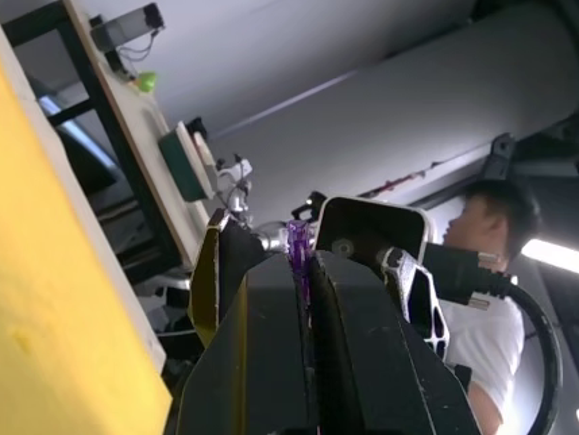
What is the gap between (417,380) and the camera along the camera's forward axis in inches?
2.58

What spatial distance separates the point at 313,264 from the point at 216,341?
0.03 meters

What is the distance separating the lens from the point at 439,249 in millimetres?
191

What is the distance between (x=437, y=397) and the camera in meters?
0.07

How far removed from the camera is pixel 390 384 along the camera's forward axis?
0.06 metres

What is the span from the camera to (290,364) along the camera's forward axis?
6.4 cm

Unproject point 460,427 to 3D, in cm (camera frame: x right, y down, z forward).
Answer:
(2.0, 2.4, 6.2)

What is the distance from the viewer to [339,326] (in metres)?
0.07

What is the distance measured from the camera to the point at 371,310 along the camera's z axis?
0.07 m

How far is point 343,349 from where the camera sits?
2.73 inches

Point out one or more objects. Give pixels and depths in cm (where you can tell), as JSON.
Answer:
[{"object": "small purple fuse", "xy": [297, 260], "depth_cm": 9.1}, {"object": "person", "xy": [481, 316]}]

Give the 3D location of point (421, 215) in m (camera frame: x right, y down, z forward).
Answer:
(0.046, -0.001, 0.190)
